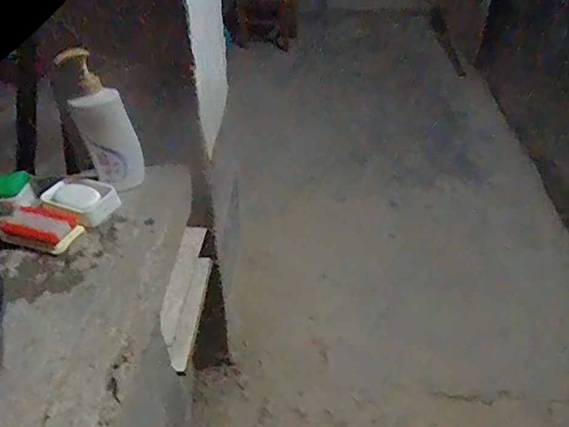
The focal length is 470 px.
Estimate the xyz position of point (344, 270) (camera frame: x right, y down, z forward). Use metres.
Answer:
(0.205, 0.195, 1.595)

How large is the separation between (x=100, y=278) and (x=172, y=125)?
12.80 inches

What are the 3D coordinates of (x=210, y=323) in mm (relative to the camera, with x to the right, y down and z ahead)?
(-212, 312, 1338)

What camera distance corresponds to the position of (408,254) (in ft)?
4.946

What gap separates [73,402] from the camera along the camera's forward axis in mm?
559

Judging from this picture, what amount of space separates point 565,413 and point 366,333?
0.562 m

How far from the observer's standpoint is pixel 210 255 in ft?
3.494

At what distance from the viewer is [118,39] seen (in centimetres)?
80.7

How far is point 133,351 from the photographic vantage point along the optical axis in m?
0.647

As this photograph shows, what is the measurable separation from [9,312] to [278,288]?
39.38 inches

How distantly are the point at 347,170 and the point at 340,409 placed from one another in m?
0.689

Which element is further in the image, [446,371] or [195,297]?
[446,371]

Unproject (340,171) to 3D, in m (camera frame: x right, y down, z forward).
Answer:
(0.176, -0.131, 1.487)

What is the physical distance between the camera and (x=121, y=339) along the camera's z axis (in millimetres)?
623

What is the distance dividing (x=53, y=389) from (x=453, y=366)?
1106 mm

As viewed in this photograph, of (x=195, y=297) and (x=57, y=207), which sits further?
(x=195, y=297)

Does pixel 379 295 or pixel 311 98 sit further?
pixel 379 295

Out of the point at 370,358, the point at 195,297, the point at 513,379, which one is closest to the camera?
the point at 195,297

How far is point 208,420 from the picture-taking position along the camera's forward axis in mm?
1282

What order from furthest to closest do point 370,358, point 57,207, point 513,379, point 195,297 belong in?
point 370,358 > point 513,379 > point 195,297 > point 57,207

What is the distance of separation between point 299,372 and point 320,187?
61.1 cm

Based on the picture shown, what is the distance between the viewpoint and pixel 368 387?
1.361 metres

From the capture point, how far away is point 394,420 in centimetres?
129.2
